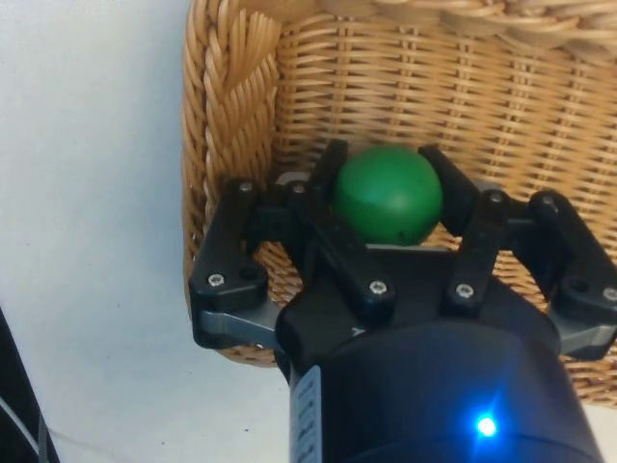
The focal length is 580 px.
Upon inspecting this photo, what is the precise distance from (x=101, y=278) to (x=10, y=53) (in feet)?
0.448

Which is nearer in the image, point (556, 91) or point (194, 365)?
point (556, 91)

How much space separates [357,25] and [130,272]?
196 millimetres

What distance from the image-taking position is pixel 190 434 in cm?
45.1

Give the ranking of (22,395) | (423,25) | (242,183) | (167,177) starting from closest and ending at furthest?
1. (242,183)
2. (423,25)
3. (167,177)
4. (22,395)

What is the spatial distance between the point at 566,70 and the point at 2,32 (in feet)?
0.800

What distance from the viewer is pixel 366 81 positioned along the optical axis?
0.252m

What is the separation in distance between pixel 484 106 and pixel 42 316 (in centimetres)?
29.2

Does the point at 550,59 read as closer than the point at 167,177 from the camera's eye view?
Yes

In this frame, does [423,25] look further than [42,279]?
No

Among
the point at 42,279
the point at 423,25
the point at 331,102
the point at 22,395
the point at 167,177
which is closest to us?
the point at 423,25

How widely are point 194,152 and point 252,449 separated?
312 mm

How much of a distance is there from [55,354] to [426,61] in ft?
1.006

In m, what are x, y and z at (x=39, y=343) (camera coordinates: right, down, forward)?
(-0.180, 0.068, 0.393)

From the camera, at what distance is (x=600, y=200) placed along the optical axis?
0.283 m

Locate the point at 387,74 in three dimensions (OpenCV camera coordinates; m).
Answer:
(0.032, -0.071, 0.250)

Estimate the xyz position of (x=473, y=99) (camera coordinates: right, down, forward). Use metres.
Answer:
(0.071, -0.062, 0.256)

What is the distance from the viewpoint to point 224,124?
0.220 meters

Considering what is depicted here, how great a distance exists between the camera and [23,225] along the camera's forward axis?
32.8cm

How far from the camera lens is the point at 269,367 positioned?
291 millimetres

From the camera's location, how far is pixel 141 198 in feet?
1.024

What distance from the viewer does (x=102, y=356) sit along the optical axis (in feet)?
1.302

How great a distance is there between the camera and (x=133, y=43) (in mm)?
259
